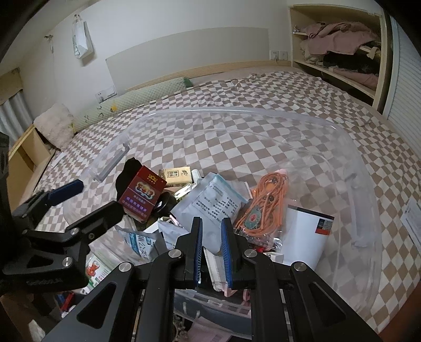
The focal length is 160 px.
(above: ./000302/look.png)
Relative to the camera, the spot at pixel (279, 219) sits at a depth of 172 mm.
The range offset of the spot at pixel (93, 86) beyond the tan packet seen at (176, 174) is 441 mm.
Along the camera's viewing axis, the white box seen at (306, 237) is 148 mm out.
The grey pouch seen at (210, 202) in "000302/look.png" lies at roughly 190 mm from the camera.
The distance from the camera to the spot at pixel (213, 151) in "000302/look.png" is 481 mm.
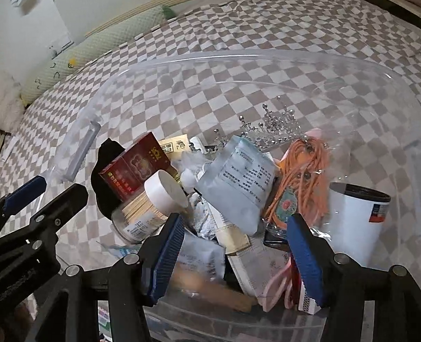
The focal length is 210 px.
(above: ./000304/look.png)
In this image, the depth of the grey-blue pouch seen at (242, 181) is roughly 193 mm.
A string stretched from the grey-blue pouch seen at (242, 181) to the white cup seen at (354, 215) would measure 106 mm.
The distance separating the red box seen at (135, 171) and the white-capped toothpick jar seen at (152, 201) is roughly 73 mm.
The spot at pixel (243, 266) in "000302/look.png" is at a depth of 70 mm.
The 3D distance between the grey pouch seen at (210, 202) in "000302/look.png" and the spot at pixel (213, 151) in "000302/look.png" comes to 313 mm.
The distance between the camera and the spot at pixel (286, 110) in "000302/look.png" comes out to 573 mm.
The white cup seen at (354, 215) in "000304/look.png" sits 144 mm from the camera.
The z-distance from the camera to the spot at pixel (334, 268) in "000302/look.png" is 210 mm.
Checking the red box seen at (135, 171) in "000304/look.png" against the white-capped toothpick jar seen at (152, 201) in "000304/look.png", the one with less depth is the white-capped toothpick jar.
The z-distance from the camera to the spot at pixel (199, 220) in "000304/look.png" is 231 mm.
